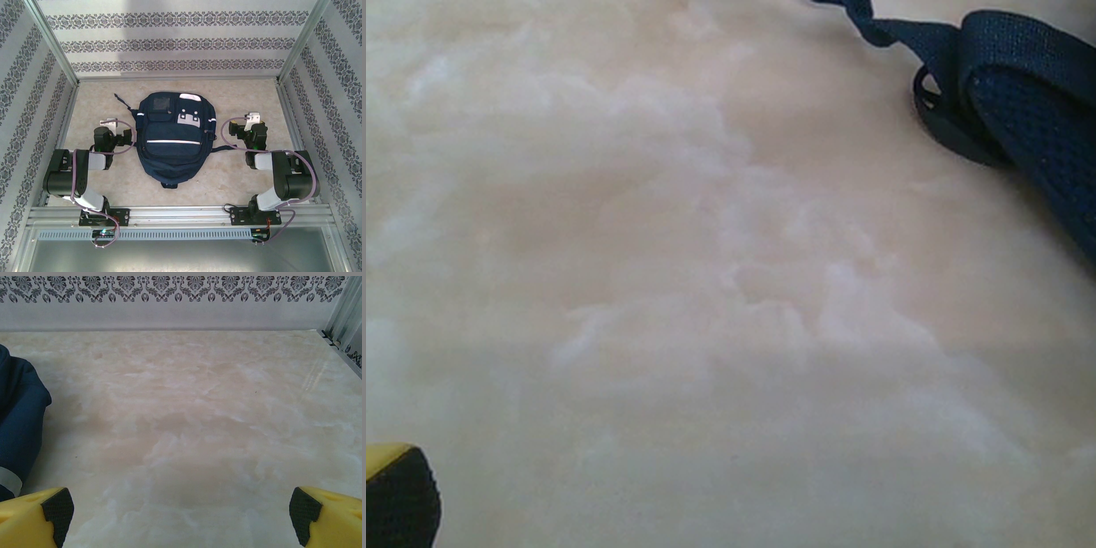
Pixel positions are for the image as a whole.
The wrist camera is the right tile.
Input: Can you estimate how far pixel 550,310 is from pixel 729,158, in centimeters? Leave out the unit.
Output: 6.4
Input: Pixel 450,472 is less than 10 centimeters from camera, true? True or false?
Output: false
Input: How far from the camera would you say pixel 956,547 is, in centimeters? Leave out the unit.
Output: 13.9
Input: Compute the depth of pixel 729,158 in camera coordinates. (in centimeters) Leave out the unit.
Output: 19.5
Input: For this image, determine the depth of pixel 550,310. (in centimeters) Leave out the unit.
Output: 17.1
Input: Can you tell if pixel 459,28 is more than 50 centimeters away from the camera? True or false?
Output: false
